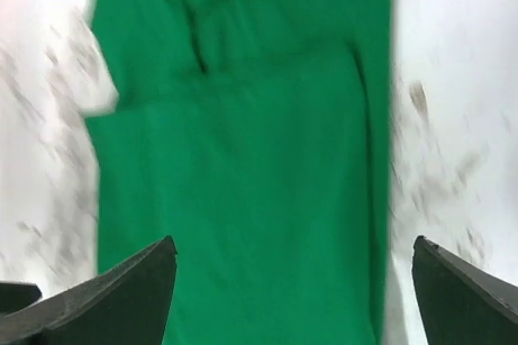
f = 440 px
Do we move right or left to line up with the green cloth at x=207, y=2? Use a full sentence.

Compared with the jaws, the green cloth at x=207, y=2 is off to the left.

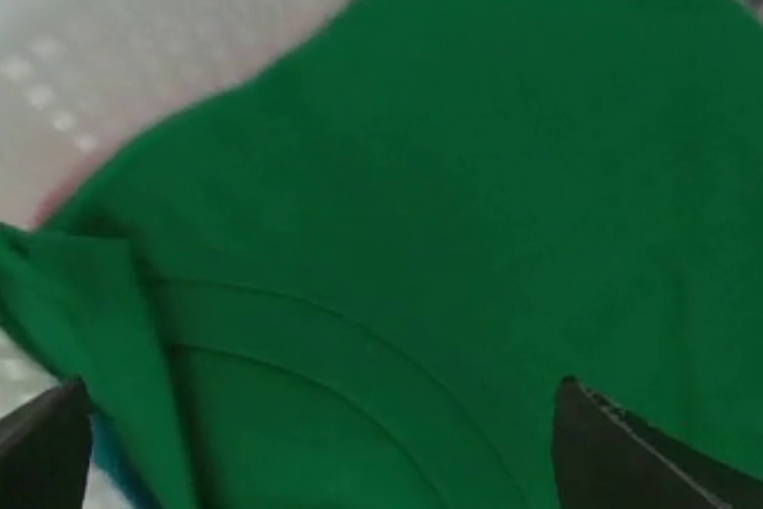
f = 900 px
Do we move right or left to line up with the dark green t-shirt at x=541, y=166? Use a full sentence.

Compared with the jaws, the dark green t-shirt is off to the right.

